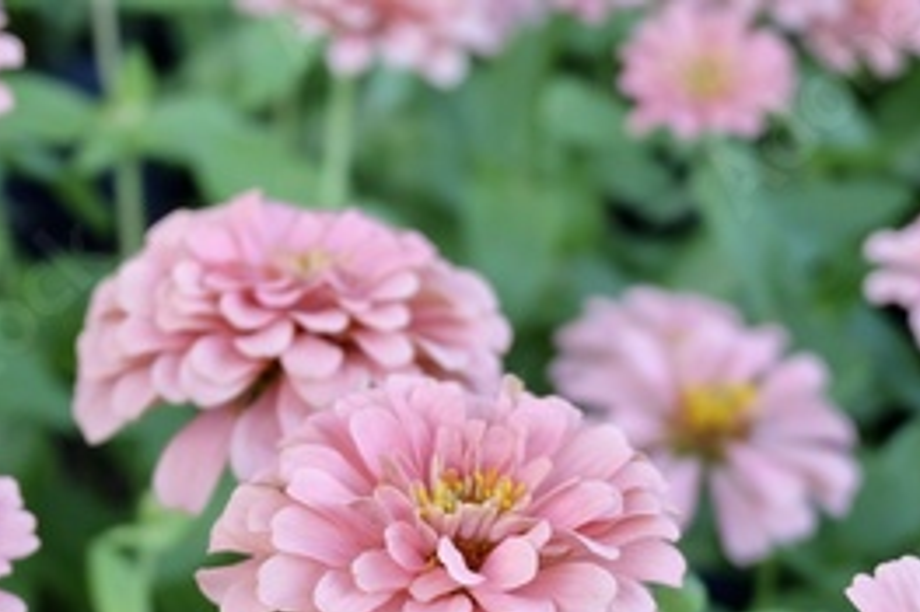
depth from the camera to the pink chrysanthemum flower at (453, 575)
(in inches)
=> 17.0
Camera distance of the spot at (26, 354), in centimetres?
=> 70.8
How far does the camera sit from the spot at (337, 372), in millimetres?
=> 506
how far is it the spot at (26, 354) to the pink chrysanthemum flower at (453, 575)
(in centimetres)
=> 29.4
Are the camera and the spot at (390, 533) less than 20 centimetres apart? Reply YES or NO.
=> NO
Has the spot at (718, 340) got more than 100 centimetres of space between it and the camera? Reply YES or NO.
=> NO
